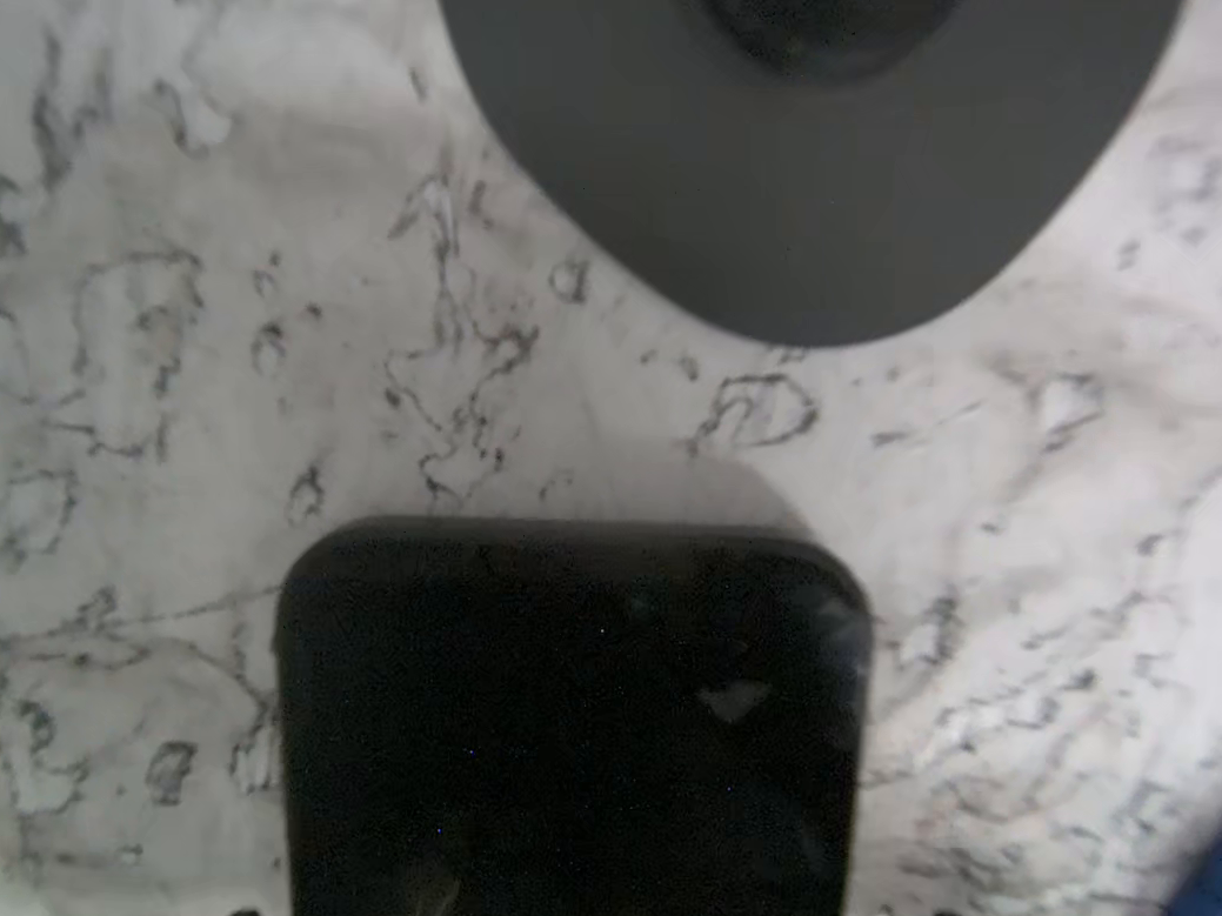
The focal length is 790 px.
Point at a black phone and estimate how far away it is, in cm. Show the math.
Location: (575, 708)
Endpoints: (291, 858), (847, 858)
Apparent size = 847 - 291 = 556 px
Actual size ≈ 7.0 cm
Distance from the camera = focal length · actual size / apparent size = 790 · 7.0 / 556 = 9.9 cm
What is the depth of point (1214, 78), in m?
0.087
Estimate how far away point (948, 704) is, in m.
0.102
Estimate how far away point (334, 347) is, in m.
0.091
